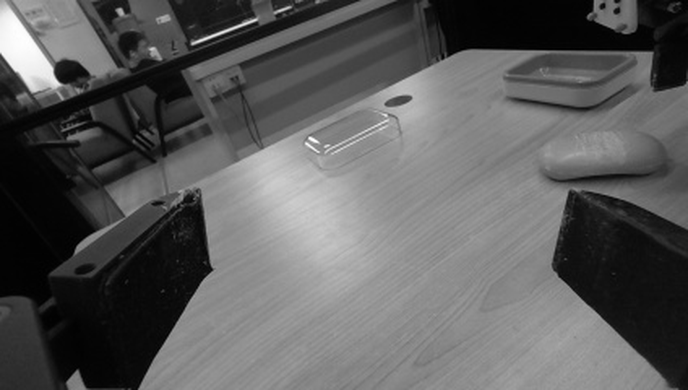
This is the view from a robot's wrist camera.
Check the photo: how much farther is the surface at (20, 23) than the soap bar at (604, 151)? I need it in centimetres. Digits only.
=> 258.6
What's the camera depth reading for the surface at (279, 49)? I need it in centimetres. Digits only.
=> 139.3
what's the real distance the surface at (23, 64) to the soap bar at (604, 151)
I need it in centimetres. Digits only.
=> 413.7
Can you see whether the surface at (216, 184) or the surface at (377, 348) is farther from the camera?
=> surface at (216, 184)
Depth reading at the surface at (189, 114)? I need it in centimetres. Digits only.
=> 290.1
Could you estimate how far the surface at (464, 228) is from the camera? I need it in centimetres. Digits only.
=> 31.8
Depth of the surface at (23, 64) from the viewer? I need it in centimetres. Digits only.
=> 298.6
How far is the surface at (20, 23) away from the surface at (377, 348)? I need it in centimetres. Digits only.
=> 407.3
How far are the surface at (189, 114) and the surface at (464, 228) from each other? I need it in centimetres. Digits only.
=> 301.5
